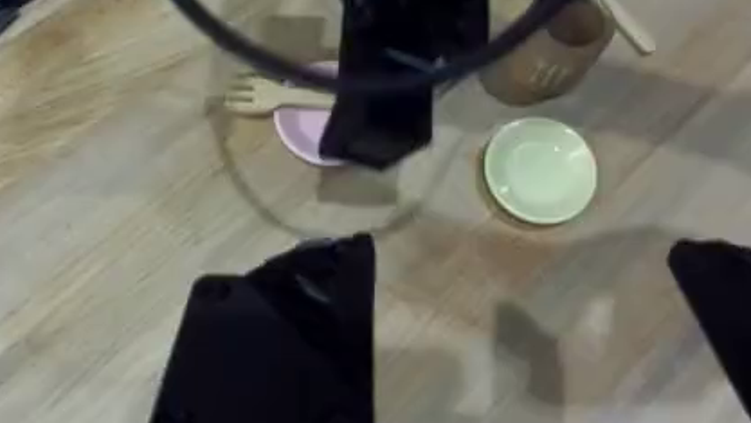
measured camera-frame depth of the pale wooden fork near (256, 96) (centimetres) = 45.9
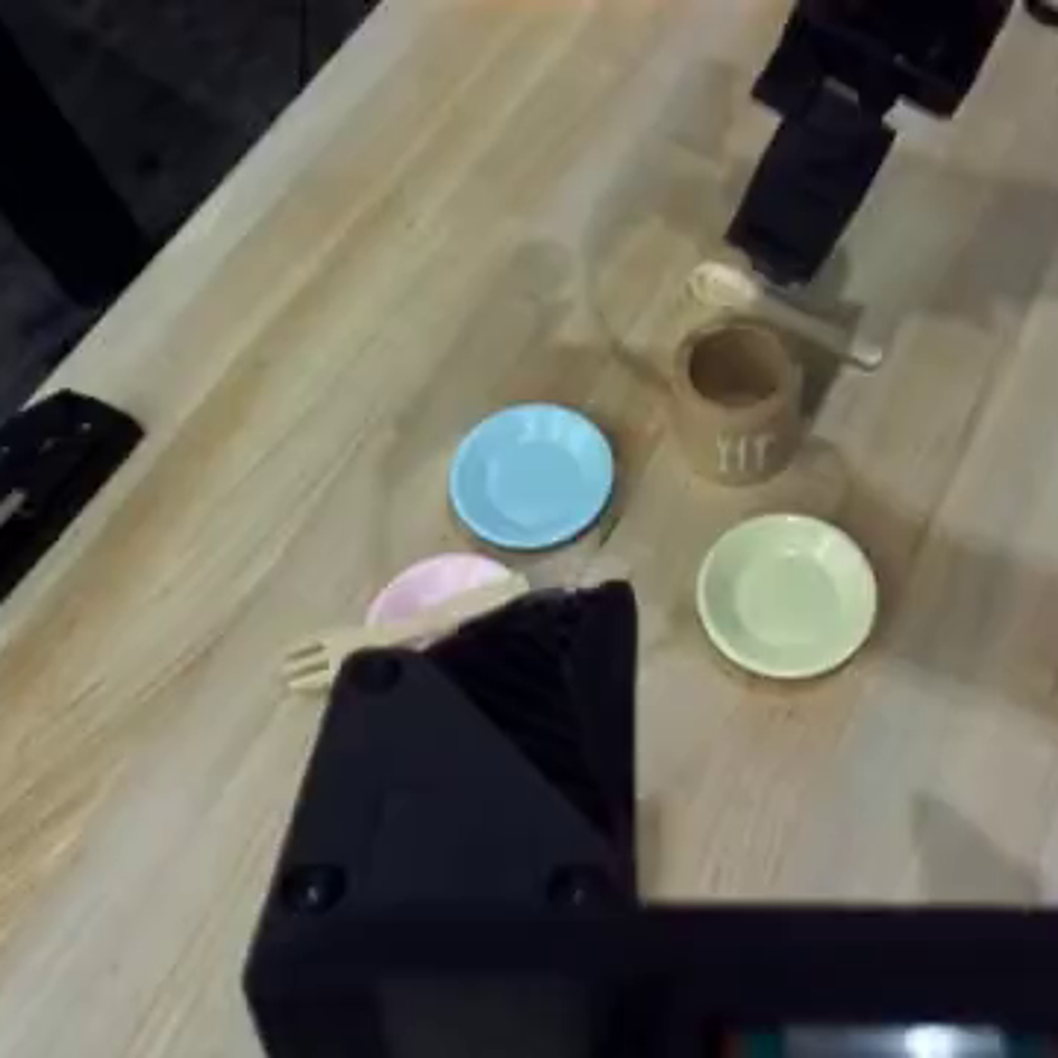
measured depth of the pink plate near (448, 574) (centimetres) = 49.4
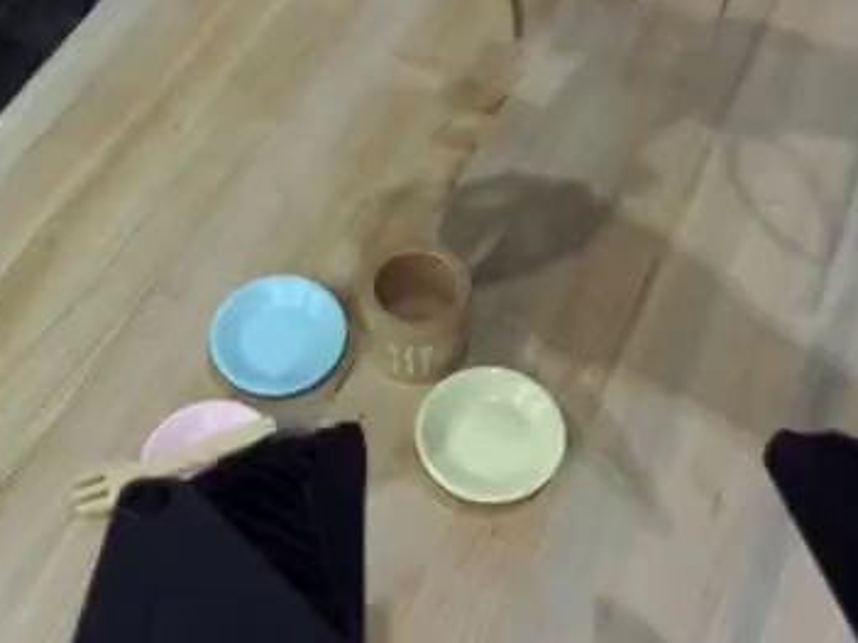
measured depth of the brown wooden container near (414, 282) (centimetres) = 48.4
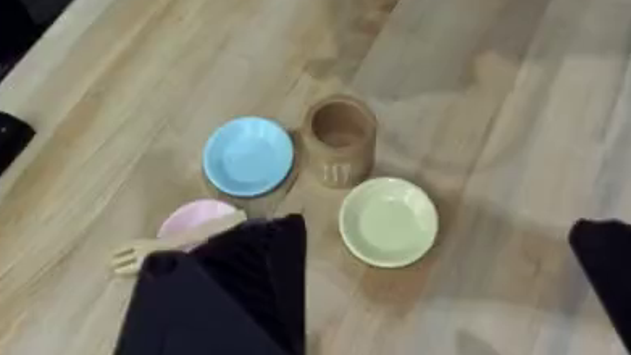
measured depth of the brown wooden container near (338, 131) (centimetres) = 48.9
